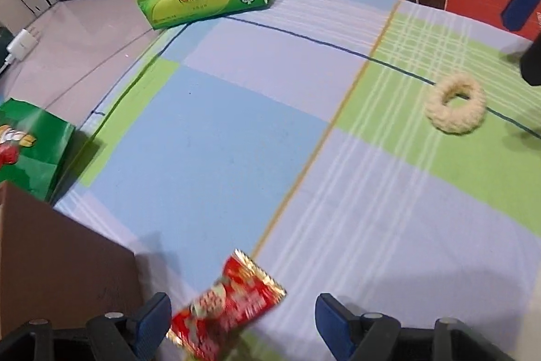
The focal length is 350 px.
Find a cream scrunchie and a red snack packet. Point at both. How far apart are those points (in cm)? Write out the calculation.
Cream scrunchie: at (456, 102), depth ≈ 20.6 cm
Red snack packet: at (227, 315), depth ≈ 19.1 cm
Offset across the image ≈ 21.4 cm
Depth offset = 20.6 - 19.1 = 1.5 cm
Total distance = √(offset across the image² + depth offset²) = √(21.4² + 1.5²) = 21.5 cm
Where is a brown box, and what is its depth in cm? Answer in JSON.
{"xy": [64, 255], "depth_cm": 16.0}
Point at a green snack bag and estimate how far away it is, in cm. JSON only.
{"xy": [27, 148], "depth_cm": 25.4}
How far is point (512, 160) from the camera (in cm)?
17.9
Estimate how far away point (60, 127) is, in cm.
26.2
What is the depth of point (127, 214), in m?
0.259
